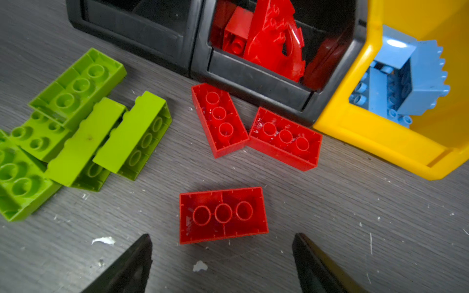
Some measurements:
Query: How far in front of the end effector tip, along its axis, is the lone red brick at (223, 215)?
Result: around 0.029 meters
